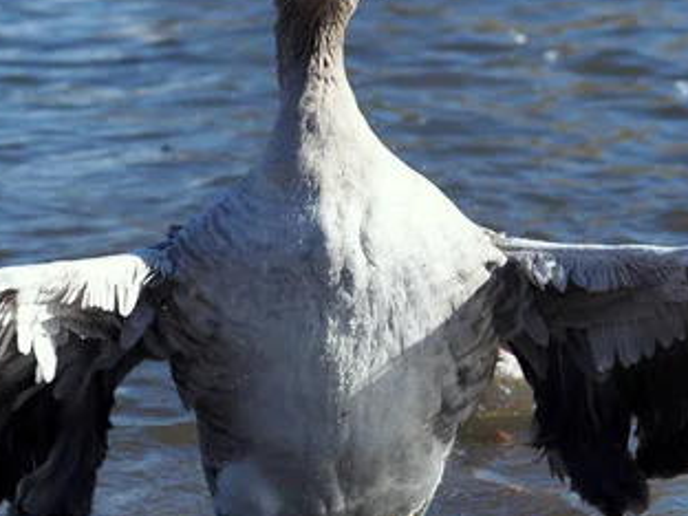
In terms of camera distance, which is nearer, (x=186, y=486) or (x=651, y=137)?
(x=186, y=486)

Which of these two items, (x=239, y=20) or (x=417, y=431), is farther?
(x=239, y=20)

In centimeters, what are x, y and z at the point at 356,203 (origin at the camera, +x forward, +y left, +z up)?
(605, -3, 15)

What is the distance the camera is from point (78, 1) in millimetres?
13875

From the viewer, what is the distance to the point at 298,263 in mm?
6015

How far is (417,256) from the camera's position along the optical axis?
20.0ft

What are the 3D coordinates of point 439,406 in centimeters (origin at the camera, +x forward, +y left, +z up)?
(637, -27, -42)

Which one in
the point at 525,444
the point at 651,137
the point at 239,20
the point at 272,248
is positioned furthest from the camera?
the point at 239,20

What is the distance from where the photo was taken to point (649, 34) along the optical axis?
1273cm

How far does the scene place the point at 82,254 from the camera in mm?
9435

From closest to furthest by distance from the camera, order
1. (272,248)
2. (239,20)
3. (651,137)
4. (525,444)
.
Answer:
(272,248) → (525,444) → (651,137) → (239,20)

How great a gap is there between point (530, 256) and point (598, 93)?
548 cm

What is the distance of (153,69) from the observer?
40.2 feet

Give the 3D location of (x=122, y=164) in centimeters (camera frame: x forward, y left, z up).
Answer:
(1065, 106, 45)

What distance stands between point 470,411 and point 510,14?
6.89 meters

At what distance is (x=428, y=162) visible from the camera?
10.6 m

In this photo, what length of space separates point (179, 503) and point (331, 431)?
1686 millimetres

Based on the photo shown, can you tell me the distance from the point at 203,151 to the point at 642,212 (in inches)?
87.5

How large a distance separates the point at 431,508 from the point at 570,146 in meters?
3.44

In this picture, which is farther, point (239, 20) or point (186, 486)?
point (239, 20)

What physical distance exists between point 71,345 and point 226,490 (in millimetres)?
653

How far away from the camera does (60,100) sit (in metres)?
11.7

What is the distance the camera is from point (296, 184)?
6.08 metres
